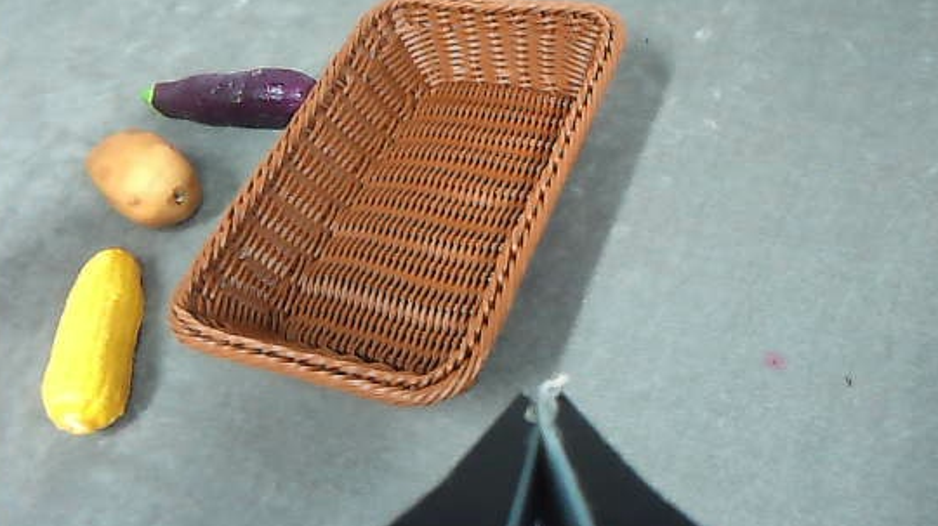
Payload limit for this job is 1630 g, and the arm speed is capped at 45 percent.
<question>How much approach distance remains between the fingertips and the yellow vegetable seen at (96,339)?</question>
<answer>Something like 30.8 cm.</answer>
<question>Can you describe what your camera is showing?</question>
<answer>An orange-brown woven basket sits on a grey surface beside a purple eggplant, a tan potato-like item and a long yellow vegetable, with dark gripper fingers at the bottom edge.</answer>
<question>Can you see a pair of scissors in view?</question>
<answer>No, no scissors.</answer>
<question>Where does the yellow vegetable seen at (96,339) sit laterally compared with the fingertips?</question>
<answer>27.1 cm to the left, more or less.</answer>
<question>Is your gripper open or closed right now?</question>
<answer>My gripper looks closed, with its fingertips together.</answer>
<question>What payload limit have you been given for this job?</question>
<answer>The payload limit is 1630 g.</answer>
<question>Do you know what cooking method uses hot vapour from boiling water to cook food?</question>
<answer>Steaming.</answer>
